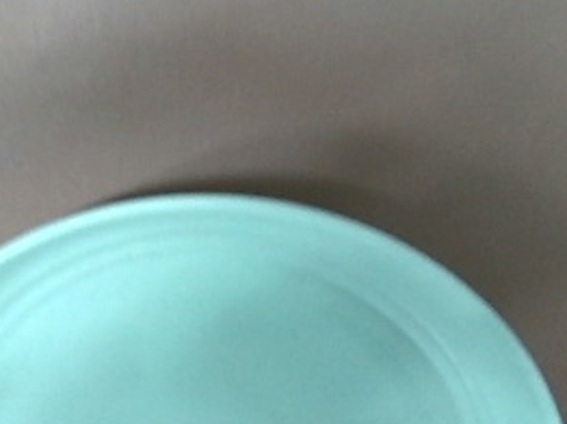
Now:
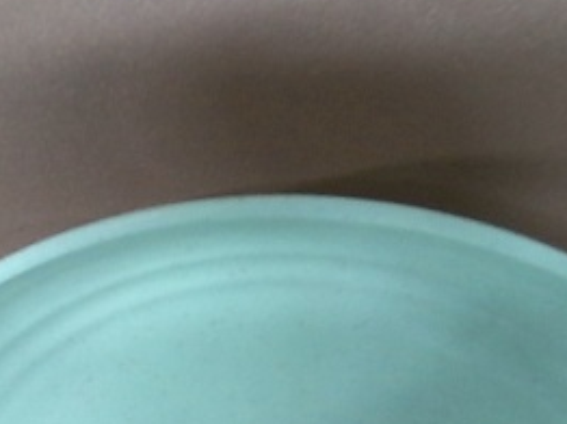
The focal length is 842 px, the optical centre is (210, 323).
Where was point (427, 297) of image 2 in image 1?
[211, 244]
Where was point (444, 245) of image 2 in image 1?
[195, 212]
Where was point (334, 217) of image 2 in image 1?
[122, 215]
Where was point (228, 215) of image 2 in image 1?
[61, 231]
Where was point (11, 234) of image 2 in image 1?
out of view
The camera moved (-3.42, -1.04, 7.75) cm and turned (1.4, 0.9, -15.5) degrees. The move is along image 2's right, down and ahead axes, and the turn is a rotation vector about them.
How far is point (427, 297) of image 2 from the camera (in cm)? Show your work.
In image 1: (211, 244)
Lens distortion: small
Without the rotation = (211, 244) rotated by (-1.4, -0.9, 15.5) degrees = (216, 266)
Disparity in x = 216 - 427 = -211 px
Pixels from centre = 216 - 210 = 6 px
Depth = (focal length * move right - pixels from centre * move ahead) / disparity = (842 * (-3.42) - 6 * 7.75) / (-211) = (-2879.64 - 46.5) / (-211) = -2926.14 / (-211) = 13.9 cm
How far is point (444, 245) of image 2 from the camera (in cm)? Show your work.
In image 1: (195, 212)
Lens distortion: small
Without the rotation = (195, 212) rotated by (-1.4, -0.9, 15.5) degrees = (209, 231)
Disparity in x = 209 - 444 = -235 px
Pixels from centre = 209 - 210 = -1 px
Depth = (focal length * move right - pixels from centre * move ahead) / disparity = (842 * (-3.42) - (-1) * 7.75) / (-235) = (-2879.64 - (-7.75)) / (-235) = -2871.89 / (-235) = 12.2 cm
